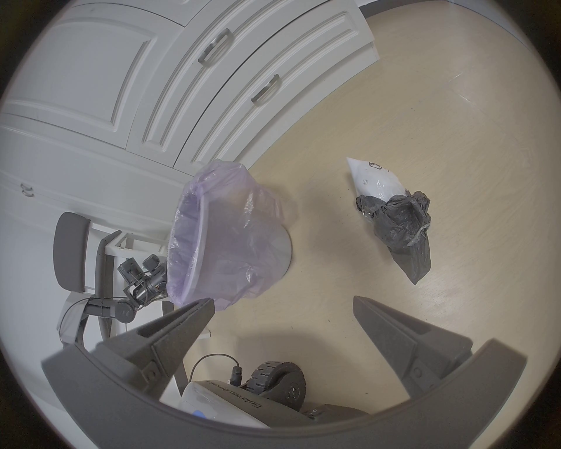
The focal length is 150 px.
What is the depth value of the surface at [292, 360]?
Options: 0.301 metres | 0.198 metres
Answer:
0.301 metres
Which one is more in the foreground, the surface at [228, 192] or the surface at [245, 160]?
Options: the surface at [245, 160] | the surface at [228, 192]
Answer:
the surface at [228, 192]
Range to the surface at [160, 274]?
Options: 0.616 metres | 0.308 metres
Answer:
0.308 metres
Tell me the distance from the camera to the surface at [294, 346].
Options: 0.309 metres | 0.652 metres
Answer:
0.309 metres
